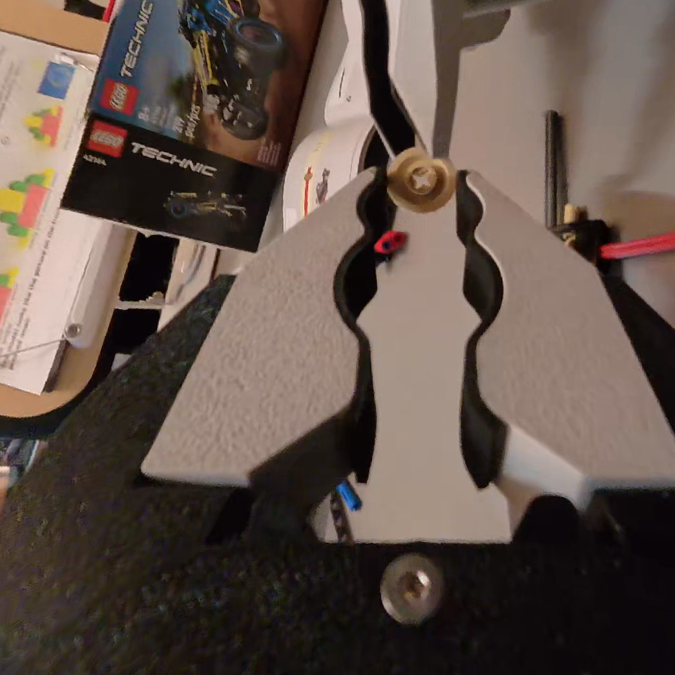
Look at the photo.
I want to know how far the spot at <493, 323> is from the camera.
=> 8.4 cm
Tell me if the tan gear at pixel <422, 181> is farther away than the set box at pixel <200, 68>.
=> no
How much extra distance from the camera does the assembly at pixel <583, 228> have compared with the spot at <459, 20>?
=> 3.7 cm
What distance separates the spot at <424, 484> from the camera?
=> 22.4 cm
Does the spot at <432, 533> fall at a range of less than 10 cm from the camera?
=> no
